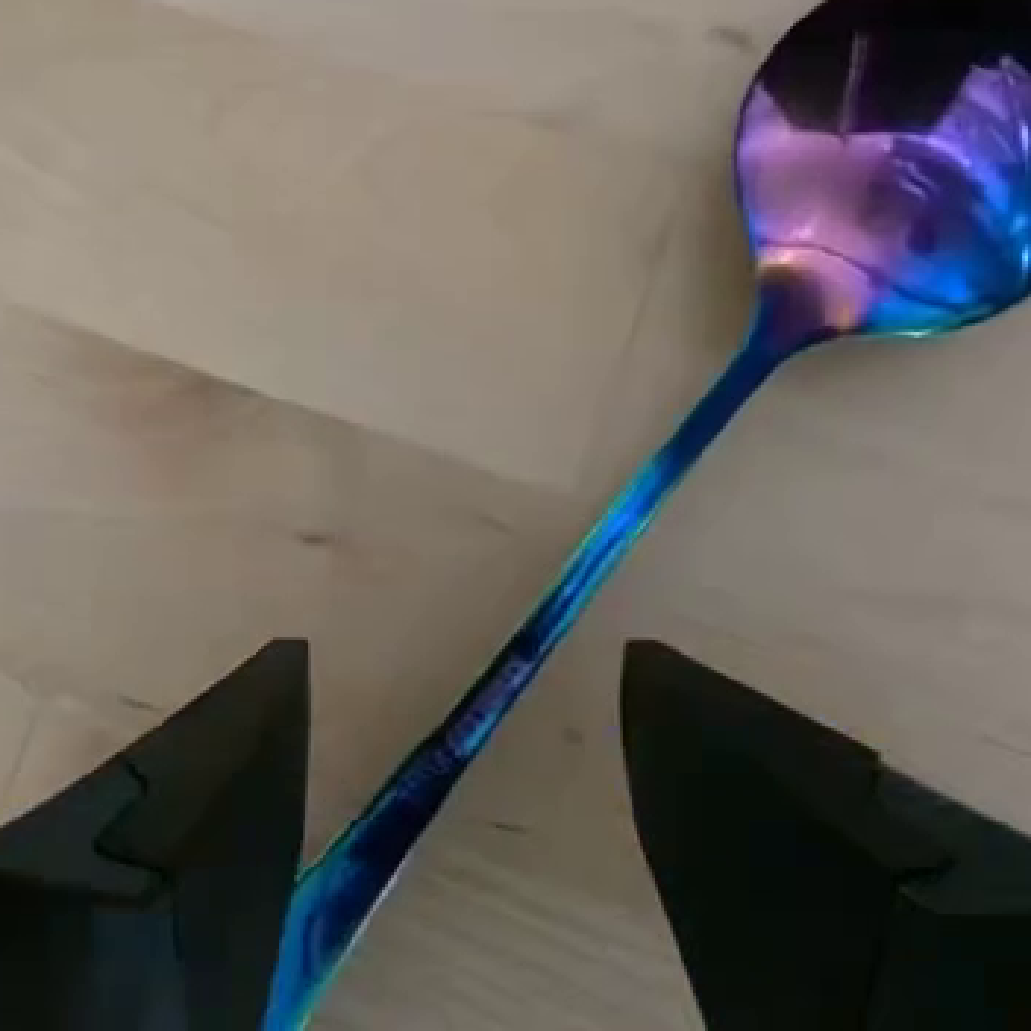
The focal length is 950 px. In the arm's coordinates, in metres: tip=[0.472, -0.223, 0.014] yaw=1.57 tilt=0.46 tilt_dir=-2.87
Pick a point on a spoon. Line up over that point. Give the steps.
Spoon: at (932, 101)
Where the gripper would land: (471, 660)
Gap right in the picture ≈ 0.053 m
Gap up in the picture ≈ 0.064 m
Picture right, in the arm's axes = (cos(yaw), sin(yaw)) = (cos(1.57), sin(1.57)) = (0.001, 1.000)
Picture up, in the arm's axes = (-sin(yaw), cos(yaw)) = (-1.000, 0.001)
Move = gap right · picture right + gap up · picture up = 0.053 · (0.001, 1.000) + 0.064 · (-1.000, 0.001) = (-0.064, 0.053) m
Target = tip + move = (0.472, -0.223) + (-0.064, 0.053) = (0.408, -0.170) m
Length of the move = √((-0.064)² + 0.053²) = 0.083 m
Lined up before the move (within 0.02 m)? 0.083 ≥ 0.02, so no
